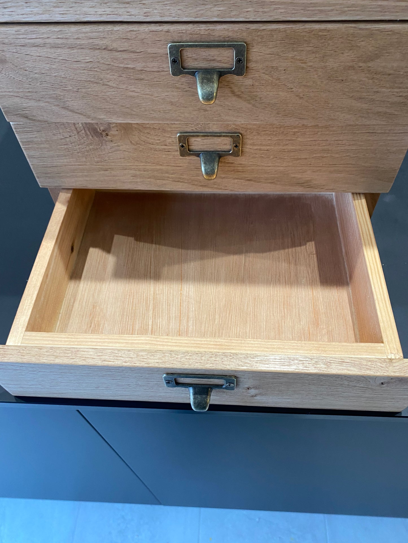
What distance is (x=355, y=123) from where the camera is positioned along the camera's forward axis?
0.48m

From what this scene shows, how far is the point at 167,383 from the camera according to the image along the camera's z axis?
1.59 feet

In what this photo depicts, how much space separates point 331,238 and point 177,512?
687 millimetres

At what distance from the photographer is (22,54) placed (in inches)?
17.1

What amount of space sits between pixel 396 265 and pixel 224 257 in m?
0.25

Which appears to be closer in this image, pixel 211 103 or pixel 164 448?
pixel 211 103

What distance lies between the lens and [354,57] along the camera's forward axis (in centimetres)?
41

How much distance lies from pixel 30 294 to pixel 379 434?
0.48 metres

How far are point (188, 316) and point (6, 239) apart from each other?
0.31 meters

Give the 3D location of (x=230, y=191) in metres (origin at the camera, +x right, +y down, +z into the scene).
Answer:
(0.04, -0.11, 0.60)

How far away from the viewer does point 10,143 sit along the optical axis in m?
0.80

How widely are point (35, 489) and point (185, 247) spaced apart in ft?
2.04

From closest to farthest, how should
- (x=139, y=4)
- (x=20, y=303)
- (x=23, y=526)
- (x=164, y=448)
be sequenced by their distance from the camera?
(x=139, y=4), (x=20, y=303), (x=164, y=448), (x=23, y=526)

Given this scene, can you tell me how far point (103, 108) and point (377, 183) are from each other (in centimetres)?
34

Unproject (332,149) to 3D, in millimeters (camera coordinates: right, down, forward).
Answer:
(147, -140, 510)

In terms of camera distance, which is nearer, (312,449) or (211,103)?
(211,103)

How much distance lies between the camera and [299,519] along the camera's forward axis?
37.6 inches

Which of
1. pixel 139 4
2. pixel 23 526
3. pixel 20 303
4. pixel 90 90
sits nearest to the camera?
pixel 139 4

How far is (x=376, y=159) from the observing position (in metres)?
0.52

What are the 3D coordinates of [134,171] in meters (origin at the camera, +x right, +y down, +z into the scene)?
(-0.09, -0.12, 0.56)

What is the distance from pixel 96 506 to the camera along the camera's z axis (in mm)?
984

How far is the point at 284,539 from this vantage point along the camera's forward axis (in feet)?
3.05
